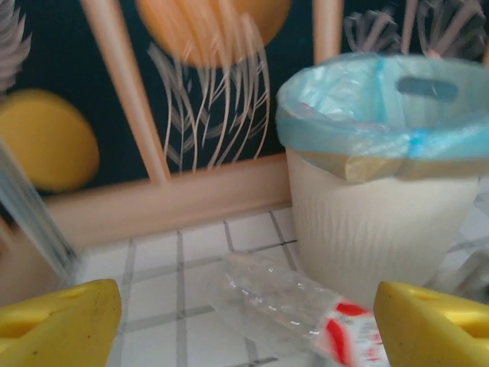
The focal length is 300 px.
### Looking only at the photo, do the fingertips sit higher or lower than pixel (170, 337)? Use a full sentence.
In the photo, the fingertips appear higher than pixel (170, 337).

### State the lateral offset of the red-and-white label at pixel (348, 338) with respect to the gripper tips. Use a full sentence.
The left-right offset of the red-and-white label at pixel (348, 338) with respect to the end effector is 0.074 metres to the right.

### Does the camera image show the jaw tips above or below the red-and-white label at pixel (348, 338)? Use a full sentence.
In the camera image, the jaw tips are above the red-and-white label at pixel (348, 338).

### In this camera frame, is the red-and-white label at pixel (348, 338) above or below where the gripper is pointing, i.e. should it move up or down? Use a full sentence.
To line up on the red-and-white label at pixel (348, 338), the camera view shows the gripper should go down.

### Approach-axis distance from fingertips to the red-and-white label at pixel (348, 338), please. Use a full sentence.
Along the gripper's pointing direction, the red-and-white label at pixel (348, 338) lies ahead of the fingertips by 0.075 metres.

